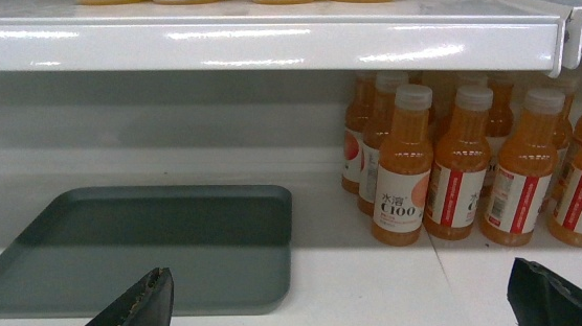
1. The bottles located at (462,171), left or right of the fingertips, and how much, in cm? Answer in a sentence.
The off-center distance of the bottles located at (462,171) from the gripper centerline is 17.5 cm to the right.
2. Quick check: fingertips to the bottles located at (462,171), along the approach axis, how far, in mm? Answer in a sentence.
The gripper's remaining advance to be level with the bottles located at (462,171) is 360 mm.
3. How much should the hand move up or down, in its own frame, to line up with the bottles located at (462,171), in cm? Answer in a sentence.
The up/down offset of the bottles located at (462,171) from the tool axis, in gripper coordinates, is 16.4 cm down.
